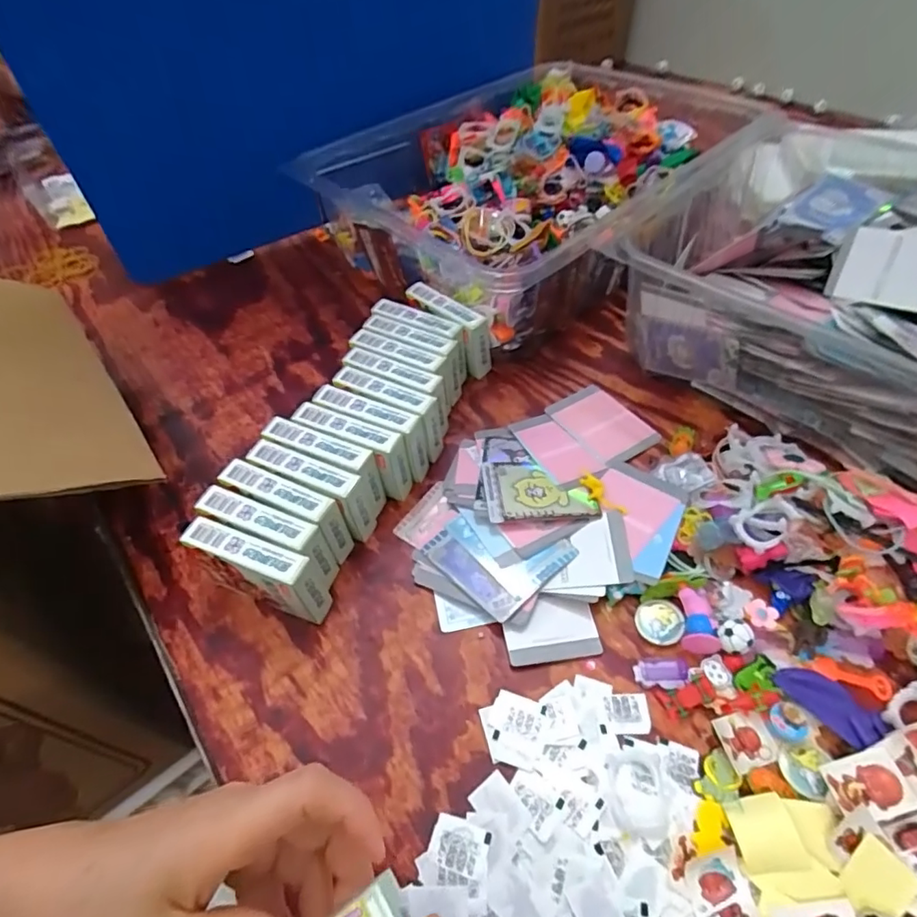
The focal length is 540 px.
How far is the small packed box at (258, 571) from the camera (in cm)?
38.3
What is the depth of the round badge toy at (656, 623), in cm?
37.5
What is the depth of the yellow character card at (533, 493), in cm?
43.7
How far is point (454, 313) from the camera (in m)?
0.53
